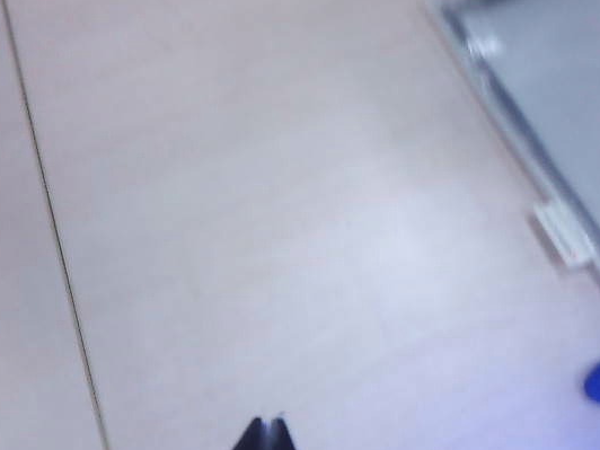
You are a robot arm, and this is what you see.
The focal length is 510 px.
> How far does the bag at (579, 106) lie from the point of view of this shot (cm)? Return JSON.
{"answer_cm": 32.5}
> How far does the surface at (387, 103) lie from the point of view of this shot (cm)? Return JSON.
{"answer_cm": 33.4}
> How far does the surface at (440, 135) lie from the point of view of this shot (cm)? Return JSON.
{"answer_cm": 32.2}
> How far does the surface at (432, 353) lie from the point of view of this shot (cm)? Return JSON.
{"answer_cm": 26.7}
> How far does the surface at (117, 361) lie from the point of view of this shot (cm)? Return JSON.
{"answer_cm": 27.4}
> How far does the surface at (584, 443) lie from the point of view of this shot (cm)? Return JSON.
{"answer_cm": 24.5}
